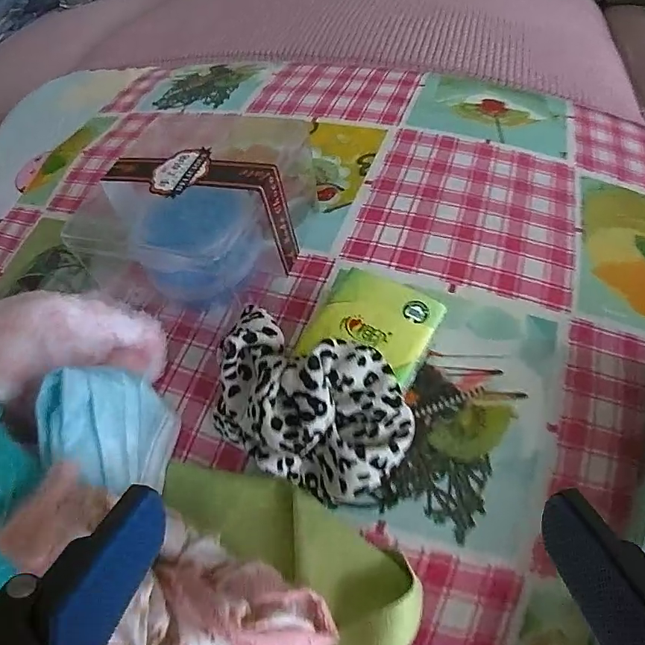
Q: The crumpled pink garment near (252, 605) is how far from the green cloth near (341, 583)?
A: 3.8 cm
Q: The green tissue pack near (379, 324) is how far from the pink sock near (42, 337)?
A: 13.8 cm
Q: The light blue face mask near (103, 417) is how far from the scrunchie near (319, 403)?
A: 7.7 cm
